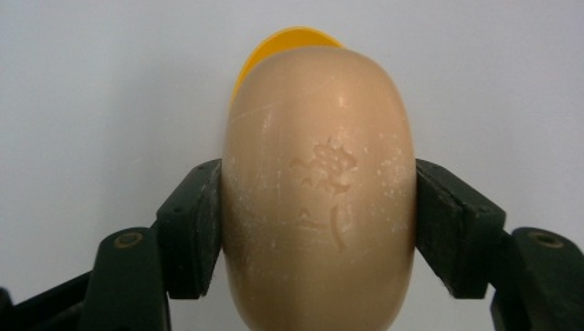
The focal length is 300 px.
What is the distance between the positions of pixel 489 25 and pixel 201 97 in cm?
21.0

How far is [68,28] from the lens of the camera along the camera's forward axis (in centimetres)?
19.0

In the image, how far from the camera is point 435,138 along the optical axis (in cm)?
19.6

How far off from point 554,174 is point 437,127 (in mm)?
85

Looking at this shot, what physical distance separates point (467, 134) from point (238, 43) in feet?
0.54

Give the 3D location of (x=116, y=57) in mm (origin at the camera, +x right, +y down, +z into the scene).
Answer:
(-111, -70, 189)

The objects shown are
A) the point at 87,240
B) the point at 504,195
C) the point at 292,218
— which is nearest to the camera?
the point at 292,218

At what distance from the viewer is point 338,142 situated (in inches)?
2.70

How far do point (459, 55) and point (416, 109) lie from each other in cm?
5.3

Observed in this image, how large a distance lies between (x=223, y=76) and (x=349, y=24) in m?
0.09

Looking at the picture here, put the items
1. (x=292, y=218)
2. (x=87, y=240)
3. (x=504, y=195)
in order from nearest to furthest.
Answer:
1. (x=292, y=218)
2. (x=87, y=240)
3. (x=504, y=195)

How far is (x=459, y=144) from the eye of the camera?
7.73 inches

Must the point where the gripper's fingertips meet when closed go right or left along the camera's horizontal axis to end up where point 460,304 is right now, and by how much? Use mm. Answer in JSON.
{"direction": "right", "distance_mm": 93}

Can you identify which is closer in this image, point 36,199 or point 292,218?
point 292,218

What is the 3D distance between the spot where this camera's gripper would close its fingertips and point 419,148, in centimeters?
11.2

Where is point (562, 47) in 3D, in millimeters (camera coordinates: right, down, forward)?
(197, -86, 216)

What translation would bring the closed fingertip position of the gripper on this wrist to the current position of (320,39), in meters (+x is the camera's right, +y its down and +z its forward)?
(0.009, -0.088, 0.075)

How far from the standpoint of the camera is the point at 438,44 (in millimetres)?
208

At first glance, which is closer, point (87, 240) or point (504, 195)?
point (87, 240)

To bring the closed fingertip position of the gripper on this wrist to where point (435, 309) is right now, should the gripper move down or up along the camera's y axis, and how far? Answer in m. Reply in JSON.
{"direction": "down", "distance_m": 0.077}

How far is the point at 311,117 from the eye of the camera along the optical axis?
6.9cm

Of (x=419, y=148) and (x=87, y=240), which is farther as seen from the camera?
(x=419, y=148)

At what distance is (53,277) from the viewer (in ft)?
0.54

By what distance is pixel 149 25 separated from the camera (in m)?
0.20

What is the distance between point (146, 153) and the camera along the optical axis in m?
0.18

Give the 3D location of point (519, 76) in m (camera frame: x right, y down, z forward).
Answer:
(0.161, -0.063, 0.209)
